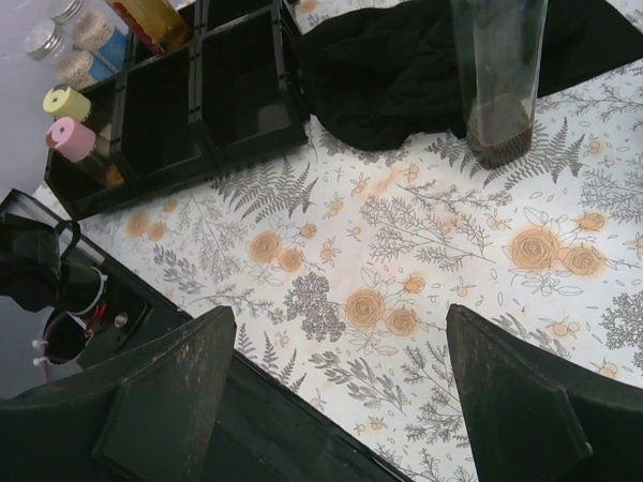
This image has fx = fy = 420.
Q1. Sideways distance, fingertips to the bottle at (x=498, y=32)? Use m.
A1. right 0.108 m

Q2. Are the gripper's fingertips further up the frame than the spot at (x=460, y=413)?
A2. yes

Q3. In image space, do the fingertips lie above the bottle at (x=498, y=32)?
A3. no

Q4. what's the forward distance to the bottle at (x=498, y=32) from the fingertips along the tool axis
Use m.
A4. approx. 0.226 m

